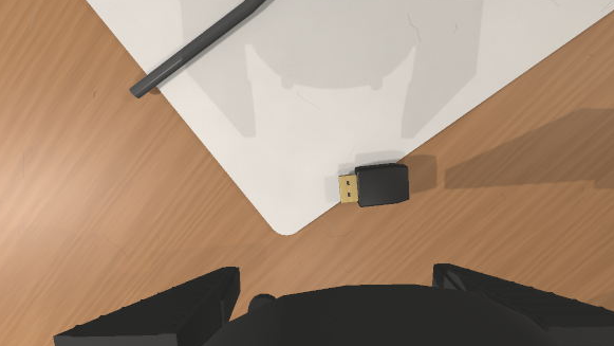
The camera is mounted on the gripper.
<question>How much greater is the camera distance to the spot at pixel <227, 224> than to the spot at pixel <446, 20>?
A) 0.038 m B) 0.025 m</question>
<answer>B</answer>
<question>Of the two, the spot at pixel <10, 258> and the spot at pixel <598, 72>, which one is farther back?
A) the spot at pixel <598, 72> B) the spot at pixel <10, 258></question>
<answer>B</answer>
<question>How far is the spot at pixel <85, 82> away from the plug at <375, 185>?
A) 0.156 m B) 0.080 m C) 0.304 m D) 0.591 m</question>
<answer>A</answer>
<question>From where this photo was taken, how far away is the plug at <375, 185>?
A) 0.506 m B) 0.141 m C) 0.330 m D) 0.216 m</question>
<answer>B</answer>
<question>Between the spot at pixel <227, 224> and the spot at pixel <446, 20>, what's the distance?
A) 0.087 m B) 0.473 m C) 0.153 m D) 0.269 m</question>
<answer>C</answer>
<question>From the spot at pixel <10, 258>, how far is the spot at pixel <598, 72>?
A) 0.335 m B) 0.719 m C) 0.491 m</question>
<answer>A</answer>
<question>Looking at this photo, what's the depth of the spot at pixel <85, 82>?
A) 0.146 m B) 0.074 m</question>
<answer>A</answer>
